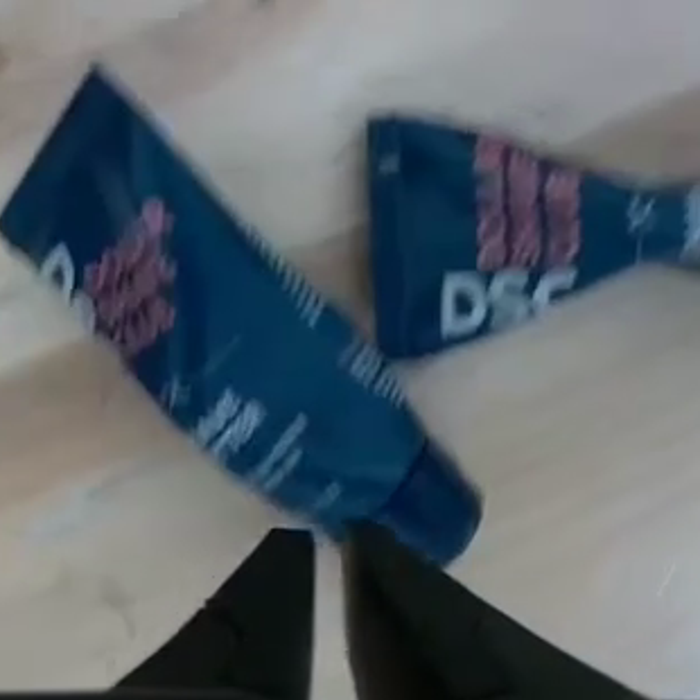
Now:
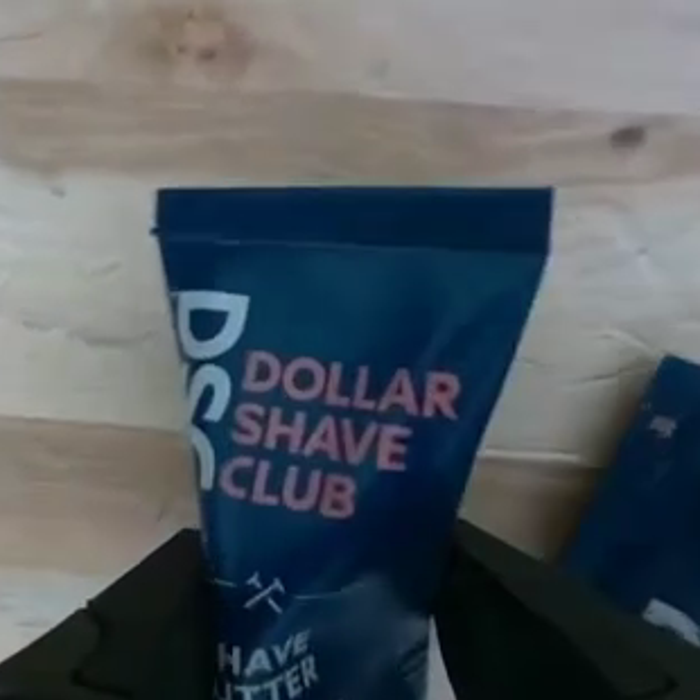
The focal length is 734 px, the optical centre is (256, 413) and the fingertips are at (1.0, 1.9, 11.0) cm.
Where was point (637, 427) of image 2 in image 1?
[375, 175]
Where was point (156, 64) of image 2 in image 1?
out of view
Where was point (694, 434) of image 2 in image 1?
[408, 154]
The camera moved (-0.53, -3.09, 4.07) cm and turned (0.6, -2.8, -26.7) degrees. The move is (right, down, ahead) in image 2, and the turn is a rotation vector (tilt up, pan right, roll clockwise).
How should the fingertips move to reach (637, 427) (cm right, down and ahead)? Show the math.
In image 1: (375, 175)
Lens distortion: small
With the camera's turn undone = (375, 175) rotated by (-0.6, 2.8, 26.7) degrees = (504, 268)
Parallax in y = 268 - 427 = -159 px
Pixels from centre = 268 - 413 = -145 px
Depth = (focal length · move down - pixels from centre · move ahead) / parallax = (734 · (-3.09) - (-145) · 4.07) / (-159) = (-2268.06 - (-590.15)) / (-159) = -1677.91 / (-159) = 10.6 cm
Right of the camera = (x - centre x) · depth / focal length = (637 - 256) · 10.6 / 734 = 5.5 cm
Down from the camera = (y - centre y) · depth / focal length = (427 - 413) · 10.6 / 734 = 0.2 cm
Offset = (right, down, depth) - fingertips = (5.5, 0.2, 10.6) - (1.0, 1.9, 11.0) = (4.5, -1.7, -0.4) cm
Would the fingertips close on that exact spot? maybe
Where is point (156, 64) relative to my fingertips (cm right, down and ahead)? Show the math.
In image 1: out of view, so can't triangulate
Estimated depth ≈ 10.3 cm
Right of the camera = (x - centre x) · depth / focal length = (156 - 256) · 10.3 / 734 = -1.4 cm
Down from the camera = (y - centre y) · depth / focal length = (64 - 413) · 10.3 / 734 = -4.9 cm
Offset = (right, down, depth) - fingertips = (-1.4, -4.9, 10.3) - (1.0, 1.9, 11.0) = (-2.4, -6.8, -0.7) cm
Would the fingertips close on that exact spot? no
